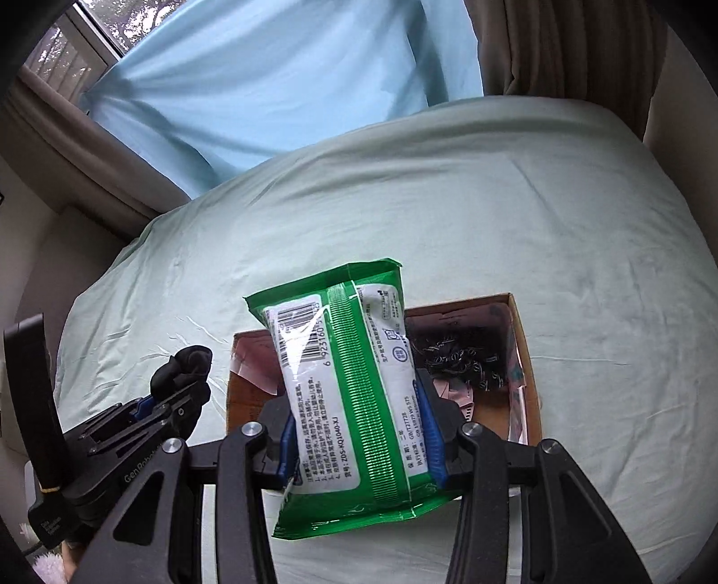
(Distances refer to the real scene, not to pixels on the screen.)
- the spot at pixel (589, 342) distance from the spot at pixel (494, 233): 194 mm
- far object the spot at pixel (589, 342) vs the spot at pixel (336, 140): The spot at pixel (336, 140)
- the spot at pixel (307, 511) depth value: 75 mm
